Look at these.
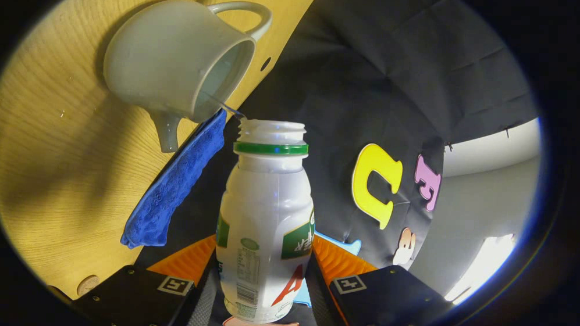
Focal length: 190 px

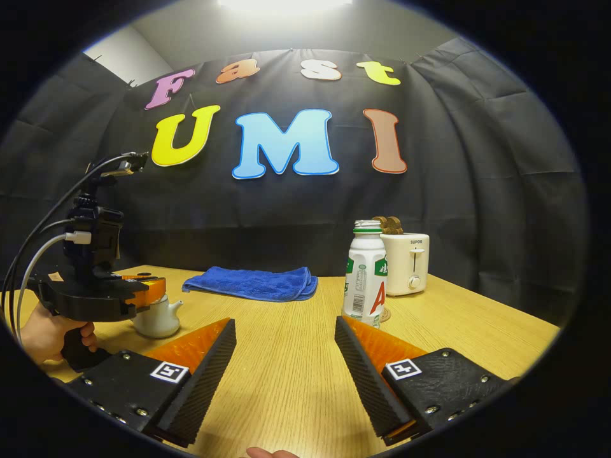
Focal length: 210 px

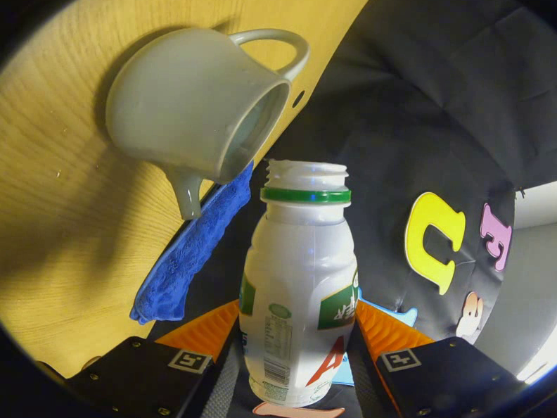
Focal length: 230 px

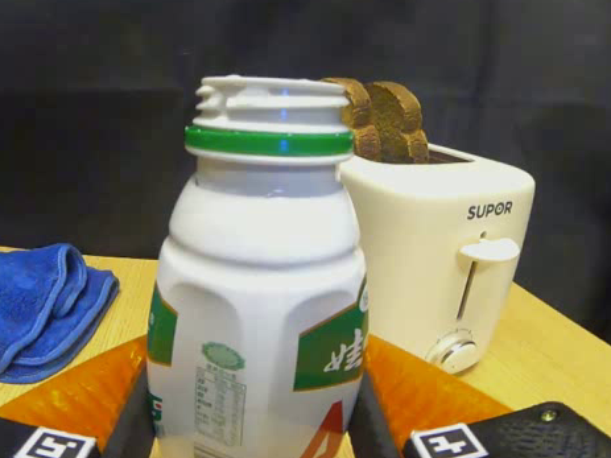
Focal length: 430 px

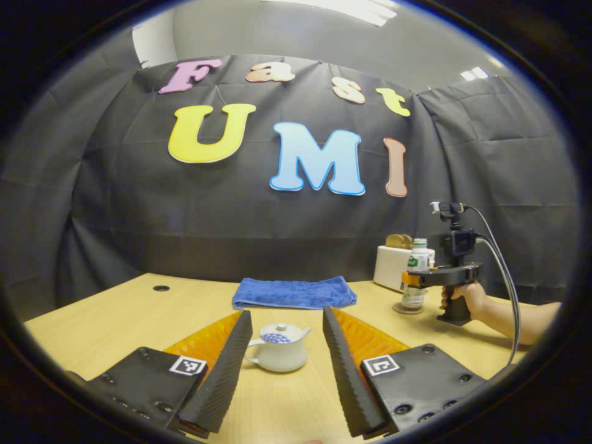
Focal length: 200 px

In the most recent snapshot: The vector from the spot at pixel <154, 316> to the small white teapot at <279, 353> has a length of 0.330 m.
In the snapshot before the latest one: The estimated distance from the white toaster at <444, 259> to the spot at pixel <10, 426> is 0.195 m.
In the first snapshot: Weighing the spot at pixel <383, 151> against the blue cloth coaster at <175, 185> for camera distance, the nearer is the blue cloth coaster at <175, 185>.
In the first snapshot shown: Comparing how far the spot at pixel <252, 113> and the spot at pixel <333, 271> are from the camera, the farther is the spot at pixel <252, 113>.
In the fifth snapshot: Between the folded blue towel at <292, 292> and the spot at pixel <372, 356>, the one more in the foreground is the spot at pixel <372, 356>.
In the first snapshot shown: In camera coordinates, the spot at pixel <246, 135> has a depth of 0.083 m.
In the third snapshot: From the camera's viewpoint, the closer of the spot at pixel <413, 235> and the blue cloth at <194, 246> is the blue cloth at <194, 246>.
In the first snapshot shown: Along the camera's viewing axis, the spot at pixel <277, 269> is 0.082 m out.
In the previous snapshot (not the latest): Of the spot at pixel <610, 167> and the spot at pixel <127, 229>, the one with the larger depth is the spot at pixel <610, 167>.
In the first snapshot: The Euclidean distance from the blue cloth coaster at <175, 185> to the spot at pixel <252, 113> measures 0.410 m.
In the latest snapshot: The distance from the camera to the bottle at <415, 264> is 0.442 m.
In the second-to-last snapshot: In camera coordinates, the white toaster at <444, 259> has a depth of 0.207 m.
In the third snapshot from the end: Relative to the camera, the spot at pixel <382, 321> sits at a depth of 0.095 m.
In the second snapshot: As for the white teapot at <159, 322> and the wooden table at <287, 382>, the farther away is the white teapot.
